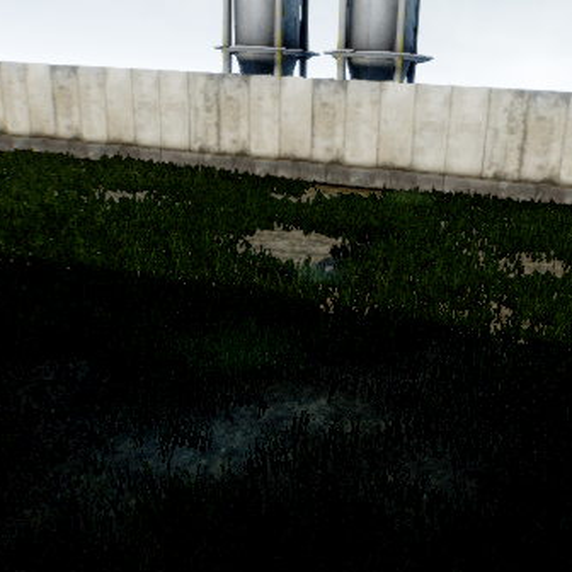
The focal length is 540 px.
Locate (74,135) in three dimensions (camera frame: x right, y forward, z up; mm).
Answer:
(-8461, 23098, 6203)

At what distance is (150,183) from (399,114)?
8.40 m

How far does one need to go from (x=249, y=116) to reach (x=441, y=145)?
23.4ft

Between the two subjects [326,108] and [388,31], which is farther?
[388,31]

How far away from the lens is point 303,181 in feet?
60.8

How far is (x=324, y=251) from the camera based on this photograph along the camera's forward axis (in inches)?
476

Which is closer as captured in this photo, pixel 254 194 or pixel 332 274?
pixel 332 274

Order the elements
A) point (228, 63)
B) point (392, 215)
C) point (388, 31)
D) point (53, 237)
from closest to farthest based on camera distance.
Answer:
point (53, 237) < point (392, 215) < point (388, 31) < point (228, 63)

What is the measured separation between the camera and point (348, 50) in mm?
22646

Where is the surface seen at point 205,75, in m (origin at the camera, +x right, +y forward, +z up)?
(-2.94, 20.02, 7.78)

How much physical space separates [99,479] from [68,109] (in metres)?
20.7

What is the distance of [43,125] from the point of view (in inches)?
926

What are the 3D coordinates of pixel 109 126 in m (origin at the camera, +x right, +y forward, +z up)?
(-6.87, 22.31, 6.38)

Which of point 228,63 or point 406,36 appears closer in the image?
point 406,36

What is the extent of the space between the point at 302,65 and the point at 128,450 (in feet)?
83.6

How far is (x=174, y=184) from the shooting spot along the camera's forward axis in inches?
685

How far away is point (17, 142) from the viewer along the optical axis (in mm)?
24241

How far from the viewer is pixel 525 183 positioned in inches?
660

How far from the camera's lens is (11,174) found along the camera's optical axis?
18.4 metres

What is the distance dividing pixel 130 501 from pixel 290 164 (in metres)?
16.0

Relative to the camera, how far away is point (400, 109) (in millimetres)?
17618

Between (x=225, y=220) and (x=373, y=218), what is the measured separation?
3.60m

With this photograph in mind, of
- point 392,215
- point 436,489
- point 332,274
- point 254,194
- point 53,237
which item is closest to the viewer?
point 436,489
